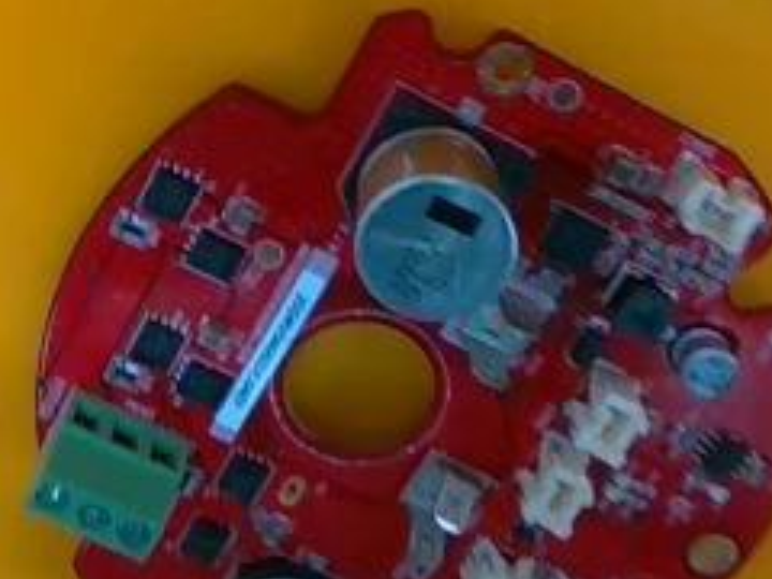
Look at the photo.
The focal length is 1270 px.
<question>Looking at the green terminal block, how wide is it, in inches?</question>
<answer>0.6 inches.</answer>
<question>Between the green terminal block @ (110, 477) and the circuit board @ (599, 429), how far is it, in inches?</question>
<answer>2.2 inches.</answer>
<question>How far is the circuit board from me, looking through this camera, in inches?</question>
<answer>5.6 inches.</answer>
